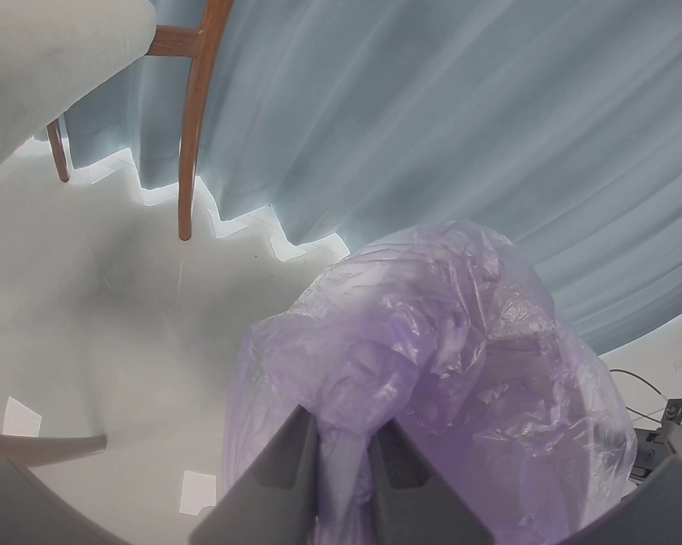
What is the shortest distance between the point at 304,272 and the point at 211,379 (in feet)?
1.067

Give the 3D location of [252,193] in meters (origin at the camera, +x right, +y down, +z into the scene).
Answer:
(-0.192, -0.172, 0.490)

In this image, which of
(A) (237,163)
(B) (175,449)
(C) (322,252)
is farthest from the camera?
(C) (322,252)

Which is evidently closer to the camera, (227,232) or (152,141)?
(152,141)

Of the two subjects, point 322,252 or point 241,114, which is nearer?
point 241,114

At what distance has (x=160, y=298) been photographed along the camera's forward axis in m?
0.385

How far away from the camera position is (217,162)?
440mm

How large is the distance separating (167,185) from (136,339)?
0.368 m

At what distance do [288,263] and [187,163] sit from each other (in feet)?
1.091

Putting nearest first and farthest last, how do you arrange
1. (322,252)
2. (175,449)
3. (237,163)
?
1. (175,449)
2. (237,163)
3. (322,252)

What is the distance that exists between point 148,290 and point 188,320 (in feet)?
0.329

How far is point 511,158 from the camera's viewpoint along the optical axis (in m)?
0.390

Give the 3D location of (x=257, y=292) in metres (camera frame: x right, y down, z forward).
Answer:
(-0.180, 0.043, 0.506)

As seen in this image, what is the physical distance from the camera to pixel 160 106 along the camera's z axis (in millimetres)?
298

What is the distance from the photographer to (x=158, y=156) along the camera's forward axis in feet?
1.237

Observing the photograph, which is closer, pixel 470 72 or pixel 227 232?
pixel 470 72

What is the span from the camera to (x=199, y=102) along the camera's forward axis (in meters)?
0.228

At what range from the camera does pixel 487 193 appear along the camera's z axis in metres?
0.453

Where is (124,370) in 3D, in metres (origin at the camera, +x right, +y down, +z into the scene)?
(-0.362, 0.164, 0.299)

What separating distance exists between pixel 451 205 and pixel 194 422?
67.5 cm

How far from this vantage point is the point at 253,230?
570 millimetres

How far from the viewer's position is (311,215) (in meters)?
0.524

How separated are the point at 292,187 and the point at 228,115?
0.670 ft
